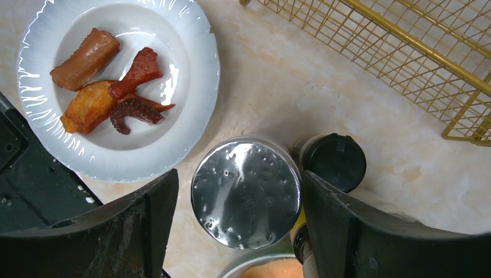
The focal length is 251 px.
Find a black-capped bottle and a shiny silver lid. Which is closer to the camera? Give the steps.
Black-capped bottle: at (335, 160), depth ≈ 16.5 cm
Shiny silver lid: at (246, 191), depth ≈ 12.4 cm
Compare the depths: 12.4 < 16.5
Closer: shiny silver lid
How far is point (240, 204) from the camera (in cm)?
12.5
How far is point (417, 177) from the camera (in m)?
0.26
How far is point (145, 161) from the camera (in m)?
0.25
